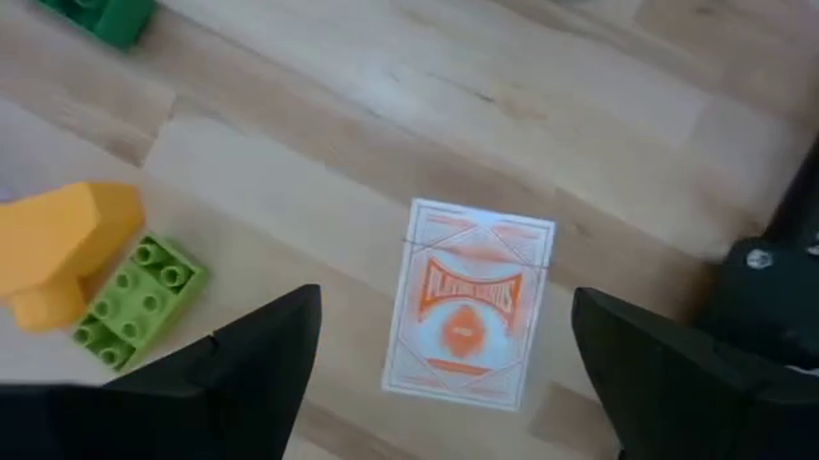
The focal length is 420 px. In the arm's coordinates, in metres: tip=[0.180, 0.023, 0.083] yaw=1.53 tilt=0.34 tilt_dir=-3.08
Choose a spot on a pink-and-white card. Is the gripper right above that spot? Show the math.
Pink-and-white card: pixel (472, 300)
Going straight down, the gripper lands at: (439, 263)
Offset right in the picture ≈ 0.017 m
Offset up in the picture ≈ -0.019 m
Picture right, in the arm's axes = (cos(yaw), sin(yaw)) = (cos(1.53), sin(1.53)) = (0.041, 0.999)
Picture up, in the arm's axes = (-sin(yaw), cos(yaw)) = (-0.999, 0.041)
Move = offset right × picture right + offset up × picture up = 0.017 × (0.041, 0.999) + (-0.019) × (-0.999, 0.041) = (0.020, 0.016) m
New position = tip + move = (0.180, 0.023) + (0.020, 0.016) = (0.200, 0.039) m
Length of the move = √(0.020² + 0.016²) = 0.026 m
Lined up (within 0.02 m)? 0.026 ≥ 0.02, so no
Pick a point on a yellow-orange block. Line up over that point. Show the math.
Yellow-orange block: pixel (64, 249)
Going straight down, the gripper lands at: (439, 263)
Offset right in the picture ≈ -0.165 m
Offset up in the picture ≈ 0.007 m
Picture right, in the arm's axes = (cos(yaw), sin(yaw)) = (cos(1.53), sin(1.53)) = (0.041, 0.999)
Picture up, in the arm's axes = (-sin(yaw), cos(yaw)) = (-0.999, 0.041)
Move = offset right × picture right + offset up × picture up = -0.165 × (0.041, 0.999) + 0.007 × (-0.999, 0.041) = (-0.014, -0.165) m
New position = tip + move = (0.180, 0.023) + (-0.014, -0.165) = (0.166, -0.142) m
Length of the move = √((-0.014)² + (-0.165)²) = 0.166 m
Lined up before moving (within 0.02 m)? 0.166 ≥ 0.02, so no
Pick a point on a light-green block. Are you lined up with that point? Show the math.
Light-green block: pixel (138, 304)
Going straight down, the gripper lands at: (439, 263)
Offset right in the picture ≈ -0.139 m
Offset up in the picture ≈ -0.019 m
Picture right, in the arm's axes = (cos(yaw), sin(yaw)) = (cos(1.53), sin(1.53)) = (0.041, 0.999)
Picture up, in the arm's axes = (-sin(yaw), cos(yaw)) = (-0.999, 0.041)
Move = offset right × picture right + offset up × picture up = -0.139 × (0.041, 0.999) + (-0.019) × (-0.999, 0.041) = (0.013, -0.140) m
New position = tip + move = (0.180, 0.023) + (0.013, -0.140) = (0.193, -0.117) m
Length of the move = √(0.013² + (-0.140)²) = 0.141 m
Lined up (within 0.02 m)? 0.141 ≥ 0.02, so no
